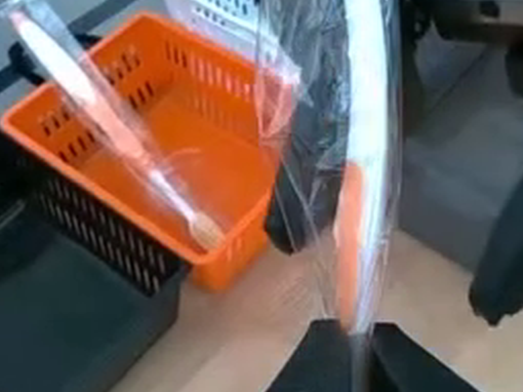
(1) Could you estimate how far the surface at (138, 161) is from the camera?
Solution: approximately 373 mm
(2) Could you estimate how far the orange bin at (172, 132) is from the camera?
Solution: approximately 413 mm
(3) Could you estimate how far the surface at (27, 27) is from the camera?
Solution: approximately 369 mm
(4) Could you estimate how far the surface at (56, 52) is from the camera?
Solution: approximately 367 mm
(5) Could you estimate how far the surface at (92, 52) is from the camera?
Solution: approximately 384 mm
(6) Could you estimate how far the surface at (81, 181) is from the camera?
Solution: approximately 324 mm
